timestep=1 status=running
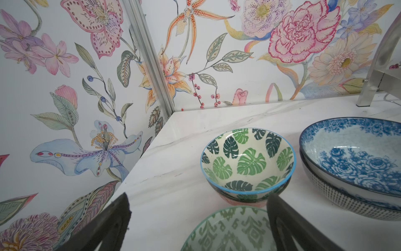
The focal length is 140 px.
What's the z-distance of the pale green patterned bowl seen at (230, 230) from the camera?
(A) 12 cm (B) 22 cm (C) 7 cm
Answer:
(A)
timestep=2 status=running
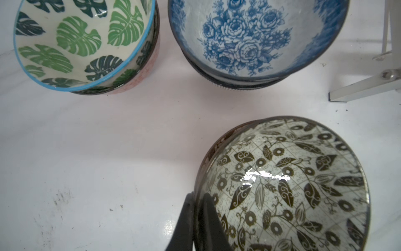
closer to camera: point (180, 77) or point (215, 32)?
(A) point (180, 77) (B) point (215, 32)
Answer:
(B)
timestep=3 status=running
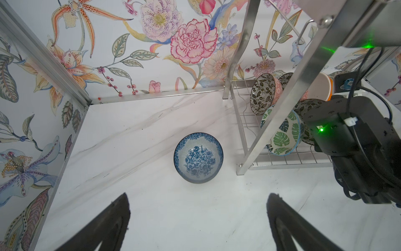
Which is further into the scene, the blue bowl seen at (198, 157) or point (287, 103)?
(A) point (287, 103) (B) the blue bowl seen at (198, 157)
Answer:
(B)
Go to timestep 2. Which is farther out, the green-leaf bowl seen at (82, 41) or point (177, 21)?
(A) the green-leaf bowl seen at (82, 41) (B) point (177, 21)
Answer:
(A)
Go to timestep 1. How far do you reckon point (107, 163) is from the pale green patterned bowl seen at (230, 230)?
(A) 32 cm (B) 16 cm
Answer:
(A)
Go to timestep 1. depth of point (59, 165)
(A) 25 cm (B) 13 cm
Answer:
(A)
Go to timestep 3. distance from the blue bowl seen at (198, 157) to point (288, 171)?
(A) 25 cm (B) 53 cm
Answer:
(A)
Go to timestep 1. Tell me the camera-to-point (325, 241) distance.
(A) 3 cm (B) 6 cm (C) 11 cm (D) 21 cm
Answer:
(B)
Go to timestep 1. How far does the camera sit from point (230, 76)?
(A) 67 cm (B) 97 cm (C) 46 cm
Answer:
(C)
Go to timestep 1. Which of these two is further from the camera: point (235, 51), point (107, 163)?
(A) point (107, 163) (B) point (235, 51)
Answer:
(B)
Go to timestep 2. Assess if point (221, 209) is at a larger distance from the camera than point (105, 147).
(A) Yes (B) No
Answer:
(B)
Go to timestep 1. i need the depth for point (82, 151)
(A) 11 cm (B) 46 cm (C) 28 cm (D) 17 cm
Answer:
(C)
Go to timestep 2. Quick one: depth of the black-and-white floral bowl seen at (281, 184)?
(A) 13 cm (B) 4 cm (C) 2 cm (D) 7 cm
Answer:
(A)
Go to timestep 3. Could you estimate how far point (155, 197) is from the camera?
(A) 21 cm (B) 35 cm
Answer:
(B)
